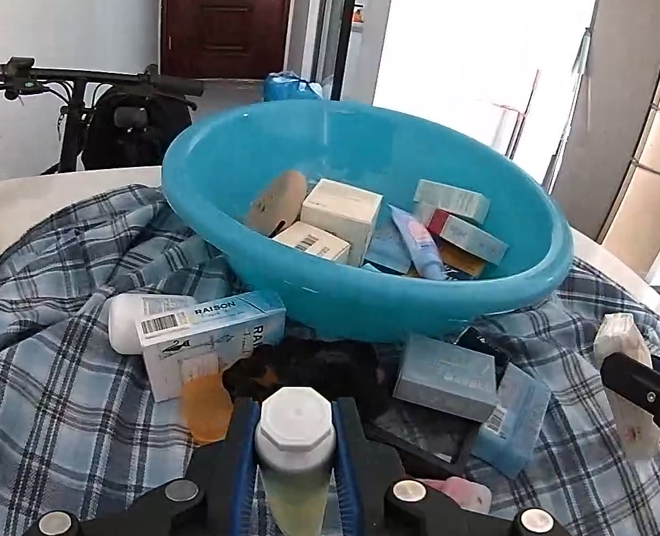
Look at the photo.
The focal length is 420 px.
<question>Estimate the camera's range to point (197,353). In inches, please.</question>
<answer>9.1 inches</answer>
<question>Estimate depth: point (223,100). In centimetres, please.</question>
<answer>324.2 centimetres</answer>
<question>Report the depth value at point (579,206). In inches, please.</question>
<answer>65.3 inches</answer>
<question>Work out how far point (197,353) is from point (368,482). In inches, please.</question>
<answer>6.9 inches</answer>
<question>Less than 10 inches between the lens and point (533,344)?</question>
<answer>No</answer>
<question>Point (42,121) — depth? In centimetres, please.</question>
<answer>124.9 centimetres</answer>
